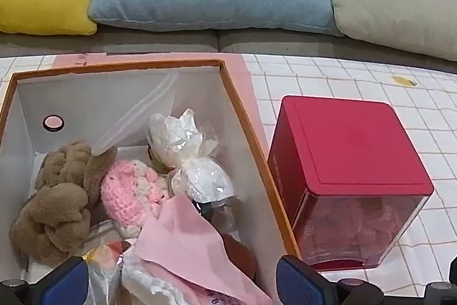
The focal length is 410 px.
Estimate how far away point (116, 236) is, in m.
0.32
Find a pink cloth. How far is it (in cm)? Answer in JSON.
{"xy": [178, 246], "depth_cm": 30.1}
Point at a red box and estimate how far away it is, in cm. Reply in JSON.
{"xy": [349, 172], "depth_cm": 29.8}
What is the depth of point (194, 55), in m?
0.61
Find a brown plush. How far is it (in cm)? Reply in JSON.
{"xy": [50, 226], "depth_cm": 31.0}
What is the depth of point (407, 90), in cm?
58.6
